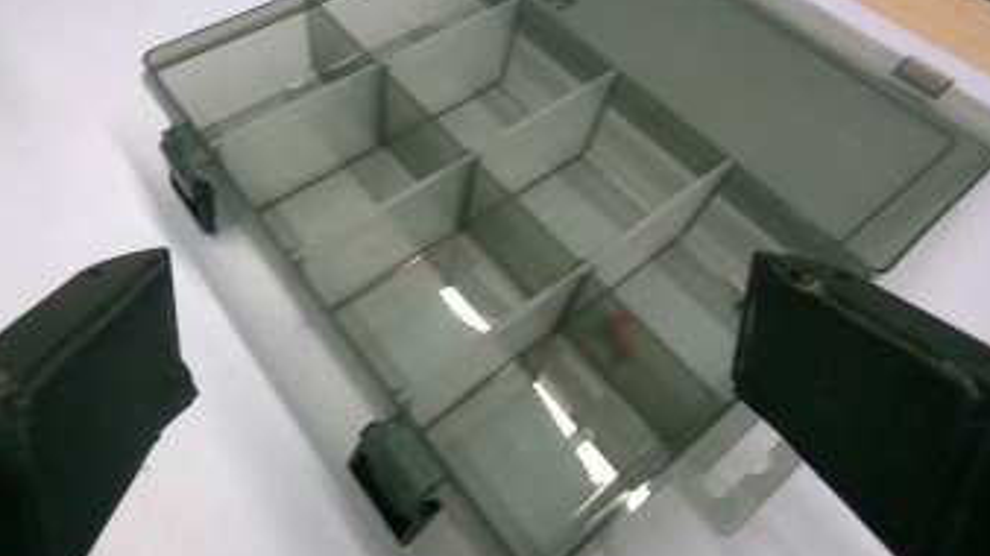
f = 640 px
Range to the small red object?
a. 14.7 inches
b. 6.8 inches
b
